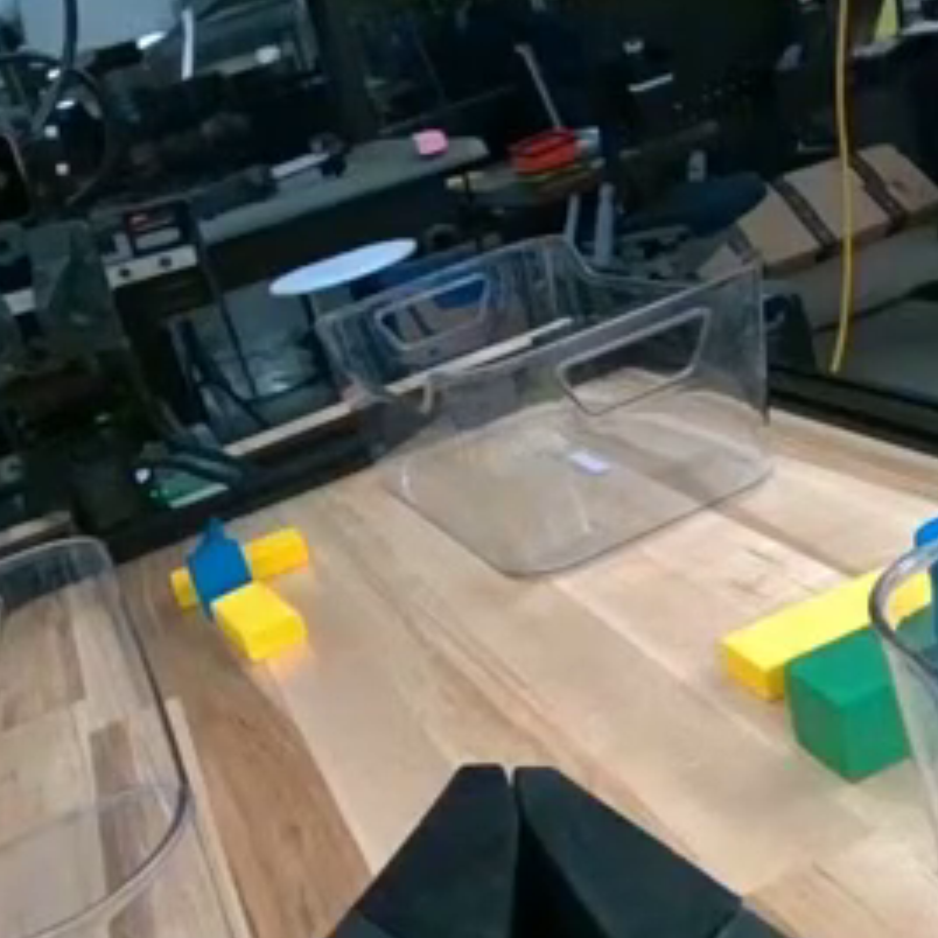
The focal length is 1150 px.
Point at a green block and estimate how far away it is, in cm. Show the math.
Position in the image: (848, 719)
Endpoints: (826, 644), (863, 779)
Size in the image = √((863 − 826)² + (779 − 644)²) = 140 px
Real size ≈ 4.4 cm
Depth = focal length × real size / size in the image = 1150 × 4.4 / 140 = 36.1 cm
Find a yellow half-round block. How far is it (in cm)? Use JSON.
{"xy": [747, 649], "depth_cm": 41.0}
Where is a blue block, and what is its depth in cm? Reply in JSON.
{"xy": [218, 561], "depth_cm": 59.6}
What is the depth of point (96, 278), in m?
0.530
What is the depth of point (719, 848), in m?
0.345
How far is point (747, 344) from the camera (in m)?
0.523
